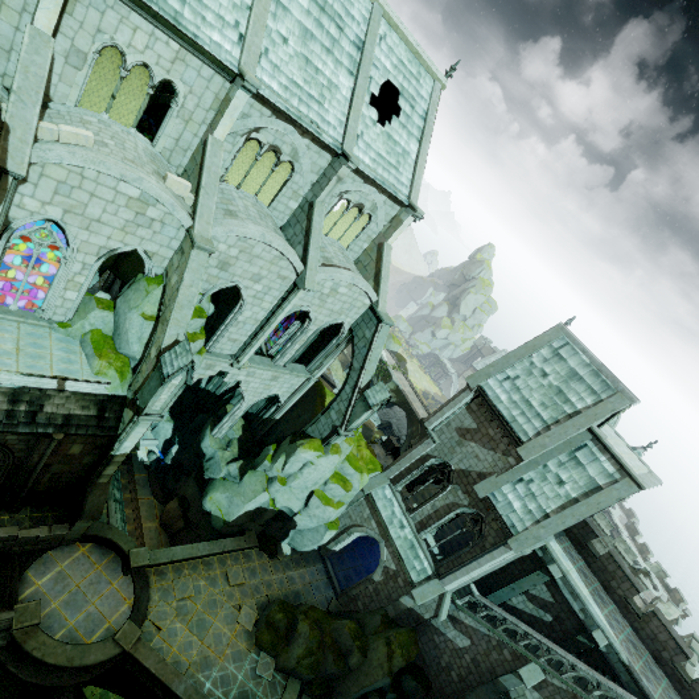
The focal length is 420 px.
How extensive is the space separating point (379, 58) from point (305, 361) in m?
17.2

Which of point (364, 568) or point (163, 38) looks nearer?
point (163, 38)

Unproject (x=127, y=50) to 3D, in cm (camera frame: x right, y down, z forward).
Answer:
(-751, -1005, 1392)

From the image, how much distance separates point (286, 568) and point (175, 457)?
41.5 ft

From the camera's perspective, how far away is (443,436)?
86.5 feet

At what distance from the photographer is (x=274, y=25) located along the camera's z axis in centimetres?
1681

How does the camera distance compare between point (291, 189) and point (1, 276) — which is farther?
point (1, 276)

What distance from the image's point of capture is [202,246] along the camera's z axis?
50.9ft

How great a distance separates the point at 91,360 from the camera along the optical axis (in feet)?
53.6

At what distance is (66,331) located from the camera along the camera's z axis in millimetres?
16471

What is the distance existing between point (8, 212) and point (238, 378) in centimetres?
1364

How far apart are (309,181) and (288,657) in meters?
24.9

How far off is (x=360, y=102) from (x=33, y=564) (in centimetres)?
2618

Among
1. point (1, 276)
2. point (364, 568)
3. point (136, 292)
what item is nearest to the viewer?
point (136, 292)

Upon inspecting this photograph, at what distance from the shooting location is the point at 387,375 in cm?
6023

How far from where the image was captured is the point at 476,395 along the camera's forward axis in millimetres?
25284

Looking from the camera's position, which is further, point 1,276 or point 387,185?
point 1,276

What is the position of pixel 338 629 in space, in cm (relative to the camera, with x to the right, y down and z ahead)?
(-64, 1568, 2346)

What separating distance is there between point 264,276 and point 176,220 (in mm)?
5053

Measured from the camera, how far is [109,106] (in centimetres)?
1486

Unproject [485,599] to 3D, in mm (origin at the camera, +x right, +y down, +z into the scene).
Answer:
(7460, 13836, 23750)

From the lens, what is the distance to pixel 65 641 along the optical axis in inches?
675

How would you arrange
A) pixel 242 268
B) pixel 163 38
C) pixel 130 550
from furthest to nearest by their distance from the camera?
pixel 130 550, pixel 242 268, pixel 163 38
